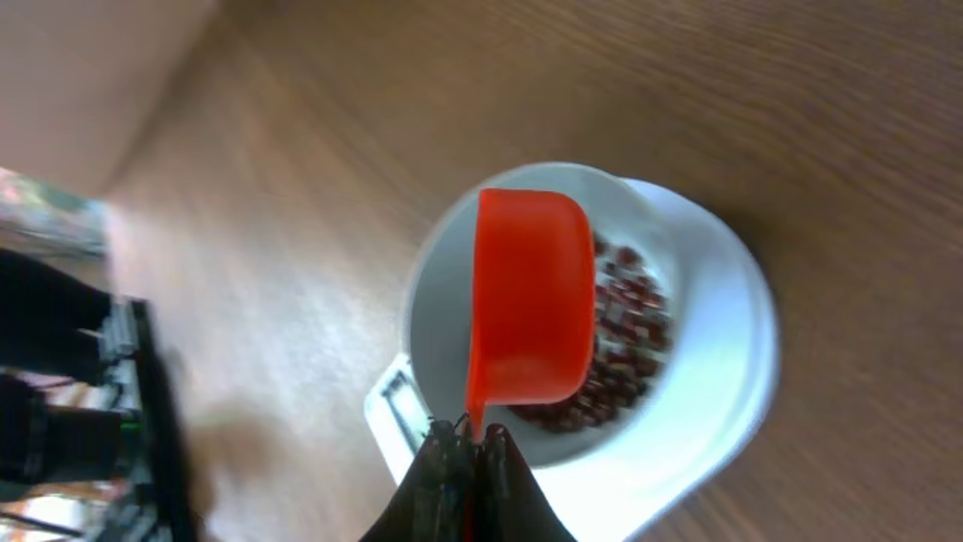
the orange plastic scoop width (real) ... 29 millimeters
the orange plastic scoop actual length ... 53 millimeters
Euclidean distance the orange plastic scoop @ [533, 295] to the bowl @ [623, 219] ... 107 millimeters
